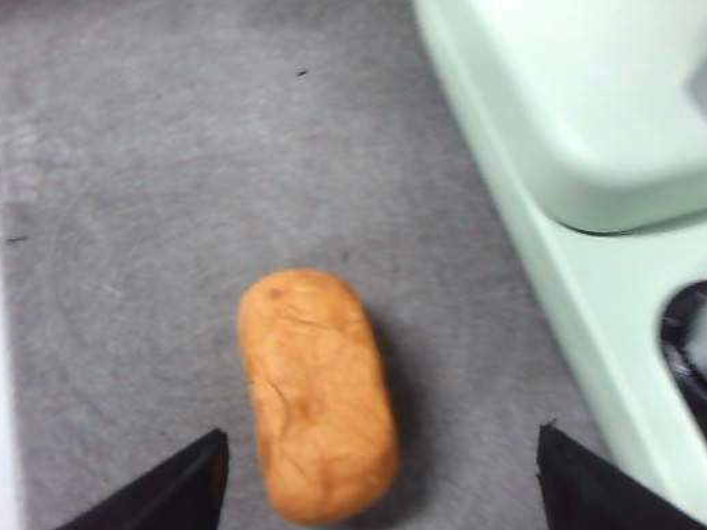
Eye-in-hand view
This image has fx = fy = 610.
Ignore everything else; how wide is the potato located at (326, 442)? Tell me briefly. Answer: The estimated width of the potato located at (326, 442) is 44 mm.
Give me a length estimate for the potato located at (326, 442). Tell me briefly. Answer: The overall length of the potato located at (326, 442) works out to 90 mm.
